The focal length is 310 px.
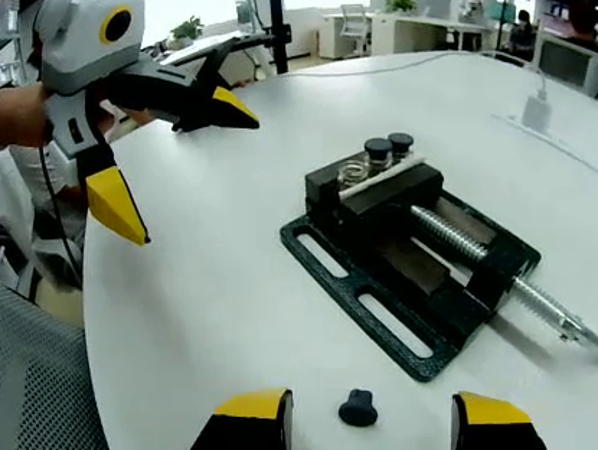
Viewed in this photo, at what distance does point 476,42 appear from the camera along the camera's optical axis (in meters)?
2.960

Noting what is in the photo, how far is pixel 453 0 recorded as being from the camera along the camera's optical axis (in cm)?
335.2

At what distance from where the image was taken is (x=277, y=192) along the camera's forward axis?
11.21 inches

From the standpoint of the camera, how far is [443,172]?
27.8cm

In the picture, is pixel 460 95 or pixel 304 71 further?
pixel 304 71

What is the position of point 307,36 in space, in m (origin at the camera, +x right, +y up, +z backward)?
(-0.017, 2.983, -4.209)

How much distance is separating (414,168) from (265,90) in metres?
0.460

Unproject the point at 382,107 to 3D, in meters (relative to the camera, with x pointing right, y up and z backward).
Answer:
(0.120, 0.181, -0.428)

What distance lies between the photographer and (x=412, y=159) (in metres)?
0.207

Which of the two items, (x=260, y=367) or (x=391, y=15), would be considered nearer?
(x=260, y=367)

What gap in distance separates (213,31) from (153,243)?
171.18 inches

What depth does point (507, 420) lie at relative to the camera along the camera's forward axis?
0.061m

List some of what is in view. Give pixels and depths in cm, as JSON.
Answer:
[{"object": "stopper", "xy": [359, 407], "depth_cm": 12.1}]

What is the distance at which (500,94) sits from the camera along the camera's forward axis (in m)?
0.482

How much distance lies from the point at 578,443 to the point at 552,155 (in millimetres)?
358

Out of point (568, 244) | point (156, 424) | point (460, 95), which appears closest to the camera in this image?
point (156, 424)

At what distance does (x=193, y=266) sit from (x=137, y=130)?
46.5 cm

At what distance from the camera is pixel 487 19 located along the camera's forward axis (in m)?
2.716
